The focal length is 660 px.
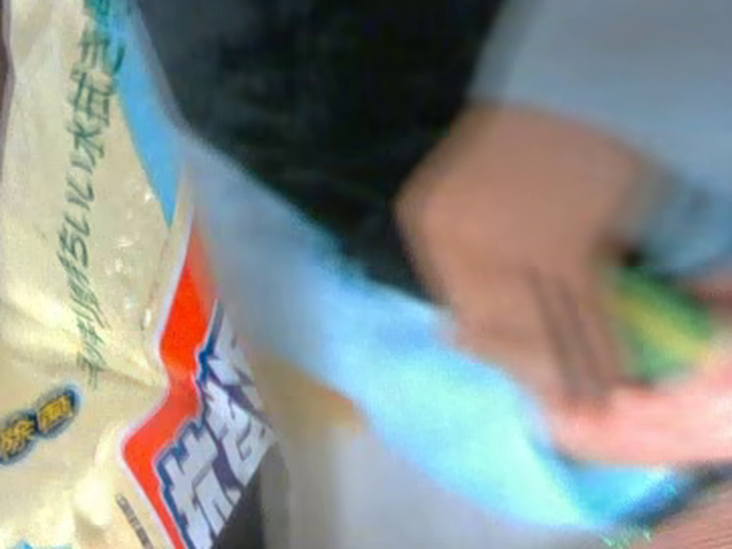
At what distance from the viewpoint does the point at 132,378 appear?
17.2 cm

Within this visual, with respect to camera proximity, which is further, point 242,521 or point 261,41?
point 261,41

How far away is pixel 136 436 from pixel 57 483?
2.8cm

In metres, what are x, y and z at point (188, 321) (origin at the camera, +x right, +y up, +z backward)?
(-0.043, -0.011, -0.155)

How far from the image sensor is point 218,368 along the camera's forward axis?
0.16m

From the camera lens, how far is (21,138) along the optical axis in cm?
14.3

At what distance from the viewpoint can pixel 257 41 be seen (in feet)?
0.37

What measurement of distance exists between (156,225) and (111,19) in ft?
0.15

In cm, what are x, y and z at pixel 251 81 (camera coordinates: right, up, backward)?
(-2.1, 3.5, -11.6)

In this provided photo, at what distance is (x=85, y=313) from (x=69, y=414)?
0.03 m

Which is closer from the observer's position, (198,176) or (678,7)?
(678,7)

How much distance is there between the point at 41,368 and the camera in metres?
0.18

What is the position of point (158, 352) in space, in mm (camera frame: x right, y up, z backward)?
(-53, -20, -163)

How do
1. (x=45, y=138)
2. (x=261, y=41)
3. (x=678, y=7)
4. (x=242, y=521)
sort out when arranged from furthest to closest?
1. (x=45, y=138)
2. (x=261, y=41)
3. (x=678, y=7)
4. (x=242, y=521)

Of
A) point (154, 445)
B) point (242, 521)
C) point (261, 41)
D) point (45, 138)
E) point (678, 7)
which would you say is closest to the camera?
point (242, 521)

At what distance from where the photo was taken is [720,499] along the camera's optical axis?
153mm

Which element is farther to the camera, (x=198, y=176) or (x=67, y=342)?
(x=67, y=342)

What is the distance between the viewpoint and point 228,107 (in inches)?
4.67

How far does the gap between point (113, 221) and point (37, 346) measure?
0.174ft

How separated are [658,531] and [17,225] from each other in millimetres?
171

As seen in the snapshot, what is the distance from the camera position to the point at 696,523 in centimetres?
15.8

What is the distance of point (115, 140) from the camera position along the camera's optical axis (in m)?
0.14
